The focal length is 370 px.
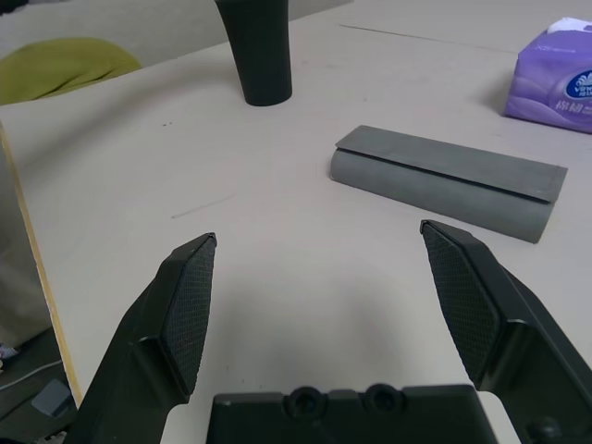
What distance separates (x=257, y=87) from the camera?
1.446ft

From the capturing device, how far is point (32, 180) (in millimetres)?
378

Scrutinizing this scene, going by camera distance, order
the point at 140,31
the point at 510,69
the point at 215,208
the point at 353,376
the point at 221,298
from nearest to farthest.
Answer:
the point at 353,376 → the point at 221,298 → the point at 215,208 → the point at 510,69 → the point at 140,31

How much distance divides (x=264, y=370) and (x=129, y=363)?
0.126 metres

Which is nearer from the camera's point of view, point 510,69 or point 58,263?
point 58,263

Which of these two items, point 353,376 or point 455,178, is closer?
point 353,376

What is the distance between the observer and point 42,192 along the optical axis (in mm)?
357

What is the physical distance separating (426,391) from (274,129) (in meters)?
0.365

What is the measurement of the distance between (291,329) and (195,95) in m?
0.409

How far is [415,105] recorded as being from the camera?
40.0 centimetres

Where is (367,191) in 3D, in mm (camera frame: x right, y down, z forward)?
(62, -24, 295)

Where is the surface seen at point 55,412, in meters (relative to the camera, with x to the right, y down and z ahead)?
(-0.657, 0.529, 0.999)

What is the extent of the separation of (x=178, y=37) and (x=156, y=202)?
2.823ft

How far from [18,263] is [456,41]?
1.271m

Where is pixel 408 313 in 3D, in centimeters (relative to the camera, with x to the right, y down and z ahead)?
(6.7, 5.2, 20.7)

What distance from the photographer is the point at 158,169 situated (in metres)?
0.363

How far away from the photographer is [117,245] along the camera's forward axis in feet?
0.919

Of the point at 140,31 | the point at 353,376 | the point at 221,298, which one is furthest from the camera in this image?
the point at 140,31

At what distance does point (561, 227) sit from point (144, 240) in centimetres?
29.9

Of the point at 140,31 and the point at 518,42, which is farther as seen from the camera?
the point at 140,31

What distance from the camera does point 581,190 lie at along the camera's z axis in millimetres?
267

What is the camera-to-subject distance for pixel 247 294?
0.752 feet

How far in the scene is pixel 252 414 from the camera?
61 millimetres
